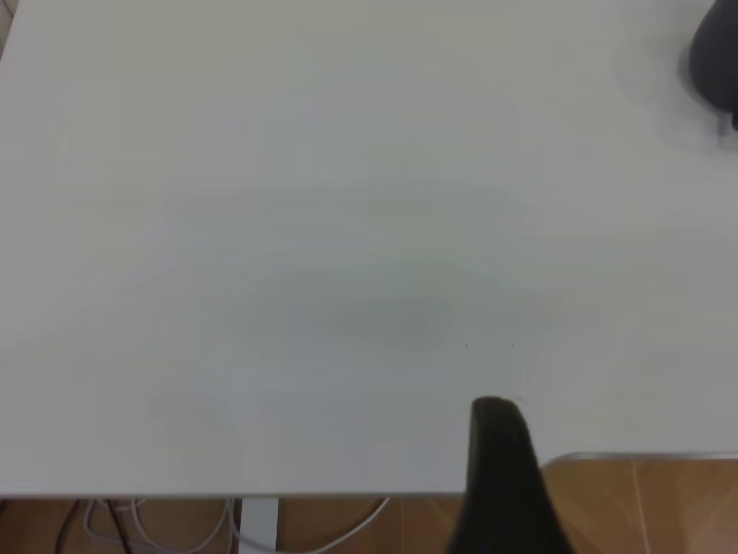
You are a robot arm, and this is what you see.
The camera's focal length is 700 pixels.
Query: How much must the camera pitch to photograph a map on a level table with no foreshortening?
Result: About 25°.
